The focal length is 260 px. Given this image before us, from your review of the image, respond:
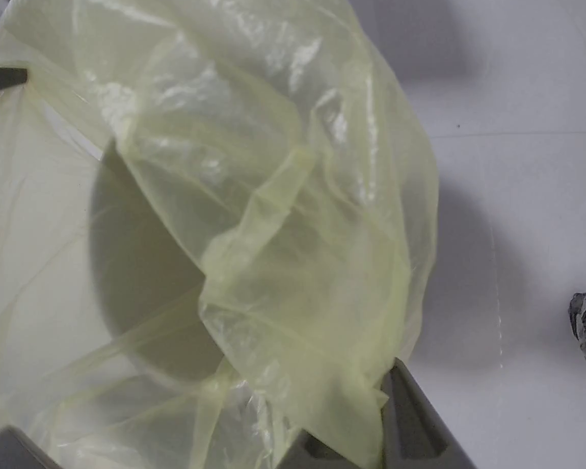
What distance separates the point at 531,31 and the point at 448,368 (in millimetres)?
581

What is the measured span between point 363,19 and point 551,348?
62.3 cm

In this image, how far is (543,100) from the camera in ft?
0.819

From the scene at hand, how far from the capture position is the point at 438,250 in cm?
30.1

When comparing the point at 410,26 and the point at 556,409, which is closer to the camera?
the point at 556,409

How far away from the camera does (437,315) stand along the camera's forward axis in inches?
11.52

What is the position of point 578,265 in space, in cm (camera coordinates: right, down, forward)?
(36.9, 4.9, 21.6)

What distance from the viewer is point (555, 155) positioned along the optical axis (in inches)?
9.47

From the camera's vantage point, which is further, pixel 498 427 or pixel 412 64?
pixel 412 64

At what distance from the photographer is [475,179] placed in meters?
0.289

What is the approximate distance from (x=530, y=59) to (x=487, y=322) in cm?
42.9

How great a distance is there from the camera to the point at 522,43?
26.7 centimetres

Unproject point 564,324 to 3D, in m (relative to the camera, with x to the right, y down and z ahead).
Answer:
(0.342, 0.129, 0.217)

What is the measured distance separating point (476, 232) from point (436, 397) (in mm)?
227

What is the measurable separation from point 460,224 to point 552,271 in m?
0.146

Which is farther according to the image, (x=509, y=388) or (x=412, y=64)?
(x=412, y=64)

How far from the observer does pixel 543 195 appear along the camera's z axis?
0.246m

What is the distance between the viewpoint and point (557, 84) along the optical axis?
0.239 meters

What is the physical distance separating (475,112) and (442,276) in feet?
0.801

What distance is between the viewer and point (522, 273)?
0.824ft

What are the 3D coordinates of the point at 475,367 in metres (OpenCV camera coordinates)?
(0.220, 0.177, 0.264)
